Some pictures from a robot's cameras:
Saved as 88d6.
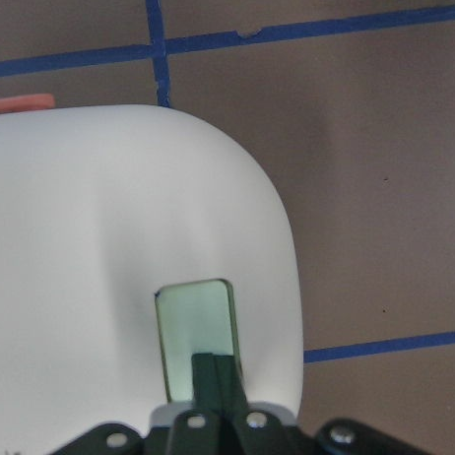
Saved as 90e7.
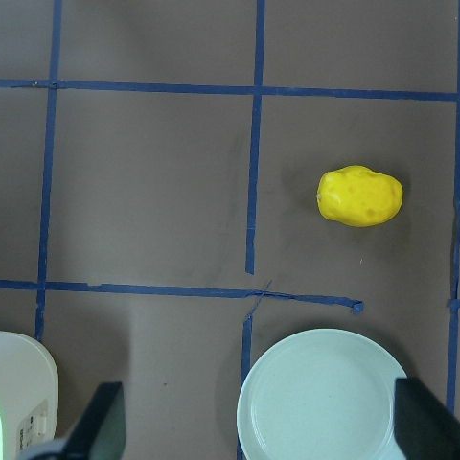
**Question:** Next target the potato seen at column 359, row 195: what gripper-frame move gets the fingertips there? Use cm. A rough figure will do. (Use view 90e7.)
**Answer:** You'd move 13 cm to the right, 7 cm up and 31 cm forward.

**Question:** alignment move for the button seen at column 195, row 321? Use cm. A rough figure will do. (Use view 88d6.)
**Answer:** 1 cm to the left and 3 cm up in the tool frame.

